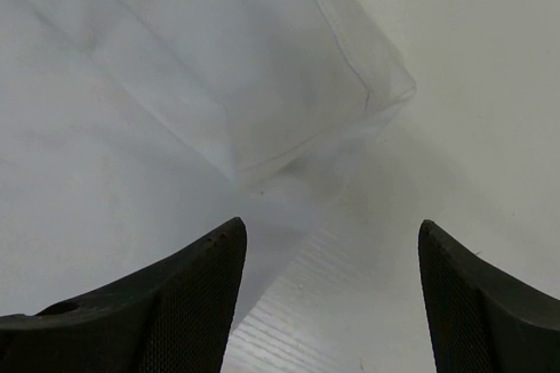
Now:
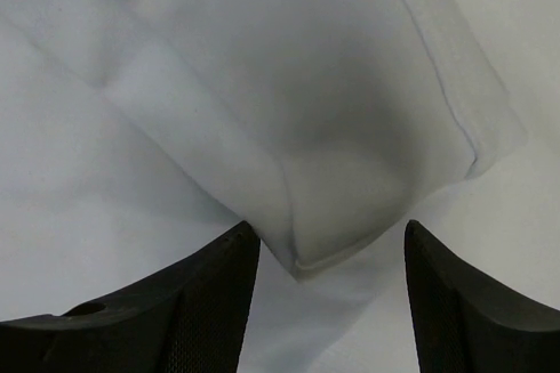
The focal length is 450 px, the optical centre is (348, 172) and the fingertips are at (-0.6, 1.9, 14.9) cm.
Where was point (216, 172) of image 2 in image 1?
[180, 116]
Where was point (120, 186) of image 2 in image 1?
[104, 129]
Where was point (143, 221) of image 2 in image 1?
[123, 159]
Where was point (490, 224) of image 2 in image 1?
[406, 164]
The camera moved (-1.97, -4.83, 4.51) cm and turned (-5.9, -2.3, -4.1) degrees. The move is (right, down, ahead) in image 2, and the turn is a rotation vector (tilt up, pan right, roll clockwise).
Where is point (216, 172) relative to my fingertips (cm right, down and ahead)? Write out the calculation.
Match in image 1: (180, 116)
Lens distortion: small
With the camera's turn undone = (180, 116) rotated by (5.9, 2.3, 4.1) degrees = (203, 58)
Parallax in y = 58 - 172 = -114 px
Pixels from centre = 58 - 172 = -114 px
Depth = (focal length · move down - pixels from centre · move ahead) / parallax = (450 · (-4.83) - (-114) · 4.51) / (-114) = (-2173.5 - (-514.14)) / (-114) = -1659.36 / (-114) = 14.6 cm
Right of the camera = (x - centre x) · depth / focal length = (216 - 348) · 14.6 / 450 = -4.3 cm
Down from the camera = (y - centre y) · depth / focal length = (172 - 172) · 14.6 / 450 = 0.0 cm
From the fingertips = (right, down, depth) - fingertips = (-4.3, 0.0, 14.6) - (-0.6, 1.9, 14.9) = (-3.7, -1.9, -0.3) cm
Would closing now pinch that exact spot? maybe
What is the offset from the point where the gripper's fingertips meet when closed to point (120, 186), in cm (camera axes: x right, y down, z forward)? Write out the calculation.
Match in image 1: (104, 129)
Lens distortion: small
With the camera's turn undone = (104, 129) rotated by (5.9, 2.3, 4.1) degrees = (128, 66)
Parallax in y = 66 - 186 = -120 px
Pixels from centre = 66 - 172 = -106 px
Depth = (focal length · move down - pixels from centre · move ahead) / parallax = (450 · (-4.83) - (-106) · 4.51) / (-120) = (-2173.5 - (-478.06)) / (-120) = -1695.44 / (-120) = 14.1 cm
Right of the camera = (x - centre x) · depth / focal length = (120 - 348) · 14.1 / 450 = -7.1 cm
Down from the camera = (y - centre y) · depth / focal length = (186 - 172) · 14.1 / 450 = 0.4 cm
From the fingertips = (right, down, depth) - fingertips = (-7.1, 0.4, 14.1) - (-0.6, 1.9, 14.9) = (-6.5, -1.5, -0.8) cm
Would closing now pinch that exact spot? no
